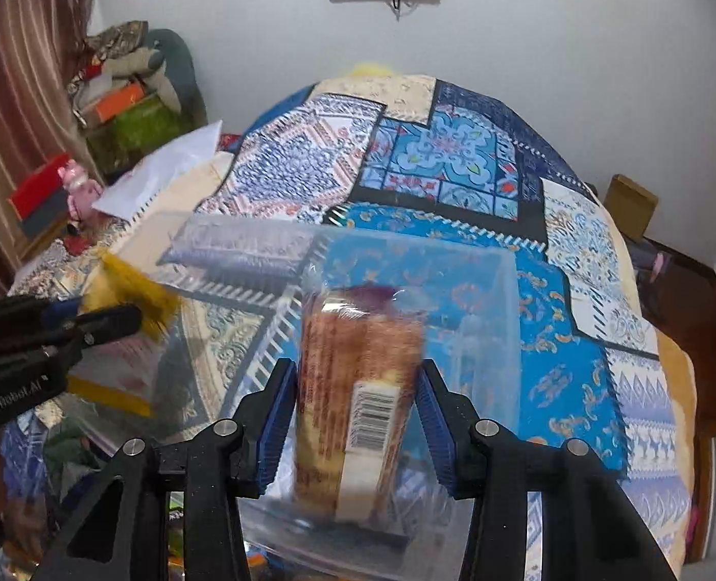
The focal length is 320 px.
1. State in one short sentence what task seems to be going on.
A robot gripper seems to be picking up or placing a packaged item at a clear plastic bin.
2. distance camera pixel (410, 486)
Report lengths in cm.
Around 15 cm
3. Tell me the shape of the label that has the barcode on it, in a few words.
A tall, narrow rectangle
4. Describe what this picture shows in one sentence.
Black gripper jaws hold a reddish-brown package with a barcode over a clear plastic container on a patterned patchwork cloth, while another black gripper at the left is by a yellow packet.
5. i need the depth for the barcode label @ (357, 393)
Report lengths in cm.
Around 10 cm
